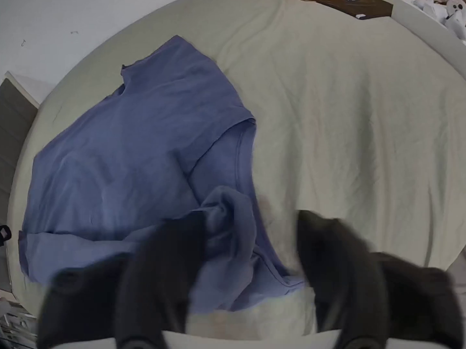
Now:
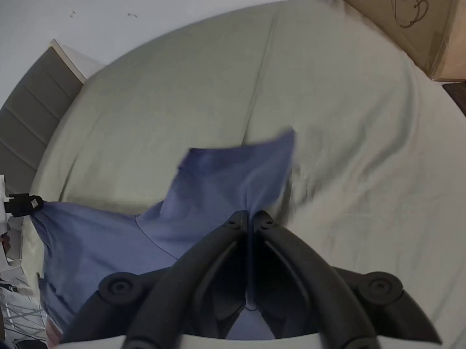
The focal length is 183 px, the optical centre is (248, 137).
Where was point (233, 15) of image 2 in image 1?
[156, 12]
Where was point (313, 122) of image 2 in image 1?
[204, 38]
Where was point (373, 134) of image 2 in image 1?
[245, 30]
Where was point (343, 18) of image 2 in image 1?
out of view
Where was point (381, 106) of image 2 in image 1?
[253, 18]
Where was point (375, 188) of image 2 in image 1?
[247, 49]
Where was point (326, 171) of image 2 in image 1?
[212, 53]
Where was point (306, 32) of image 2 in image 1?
[207, 3]
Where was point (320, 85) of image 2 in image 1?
[210, 23]
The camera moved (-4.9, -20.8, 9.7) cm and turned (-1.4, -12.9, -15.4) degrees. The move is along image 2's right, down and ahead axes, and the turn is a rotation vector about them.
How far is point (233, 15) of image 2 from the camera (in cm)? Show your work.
Match in image 1: (156, 12)
Lens distortion: too large to triangulate
Depth ~ 60.8 cm
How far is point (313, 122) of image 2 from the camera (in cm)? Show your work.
Match in image 1: (204, 38)
Lens distortion: too large to triangulate
Depth ~ 25.6 cm
